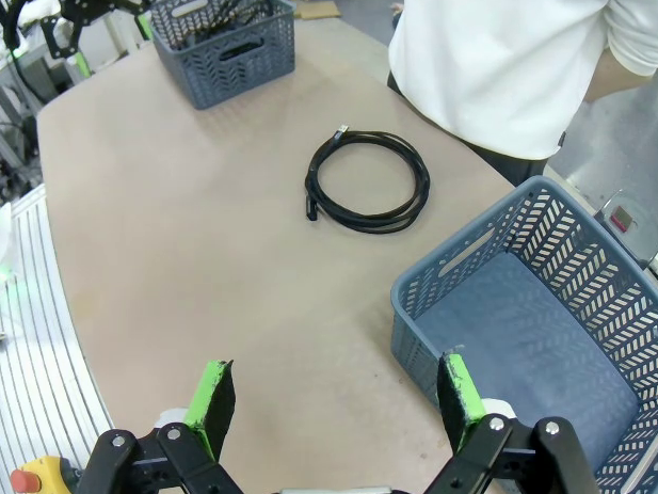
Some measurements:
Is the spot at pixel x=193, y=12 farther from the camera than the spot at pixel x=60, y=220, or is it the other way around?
The spot at pixel x=193, y=12.
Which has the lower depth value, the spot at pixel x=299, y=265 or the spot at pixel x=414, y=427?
The spot at pixel x=414, y=427.
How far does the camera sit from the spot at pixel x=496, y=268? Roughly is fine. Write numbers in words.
Forty-three centimetres.
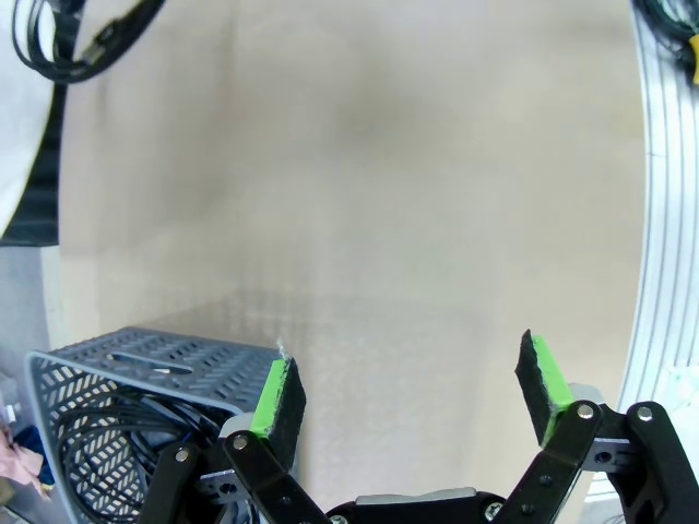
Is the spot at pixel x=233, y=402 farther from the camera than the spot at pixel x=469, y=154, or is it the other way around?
The spot at pixel x=469, y=154.
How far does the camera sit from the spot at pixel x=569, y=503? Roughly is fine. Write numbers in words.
Thirty-three centimetres.
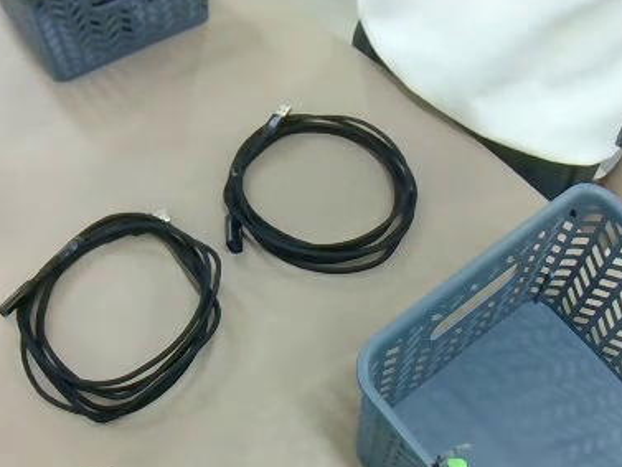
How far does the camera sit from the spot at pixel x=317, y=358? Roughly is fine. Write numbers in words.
Forty-three centimetres.
